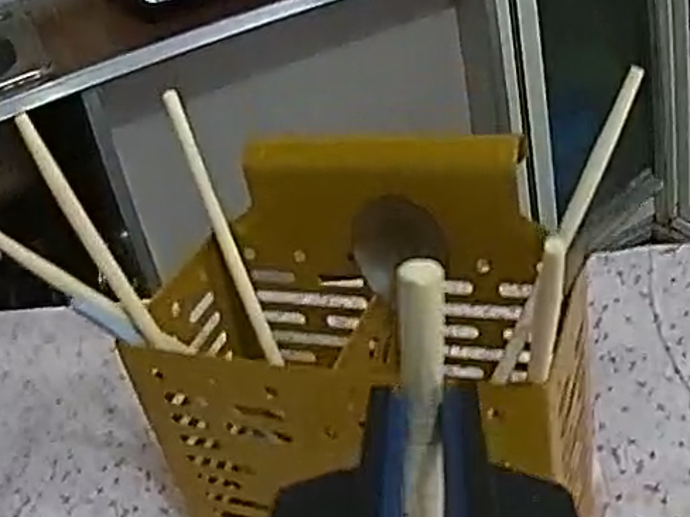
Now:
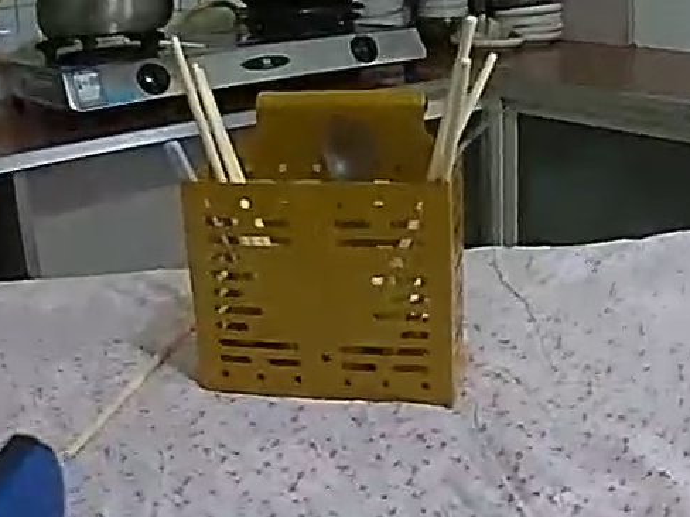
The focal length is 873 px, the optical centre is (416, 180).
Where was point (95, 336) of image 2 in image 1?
[95, 452]
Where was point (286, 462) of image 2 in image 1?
out of view
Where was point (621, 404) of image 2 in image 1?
out of view
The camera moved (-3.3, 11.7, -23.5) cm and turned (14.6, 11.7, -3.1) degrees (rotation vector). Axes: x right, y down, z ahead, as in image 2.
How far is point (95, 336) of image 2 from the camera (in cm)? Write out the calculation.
In image 1: (95, 452)
Lens distortion: too large to triangulate
Depth by eye ≈ 56.0 cm
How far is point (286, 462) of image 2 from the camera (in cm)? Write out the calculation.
In image 1: out of view, so can't triangulate
Depth by eye ≈ 42.5 cm
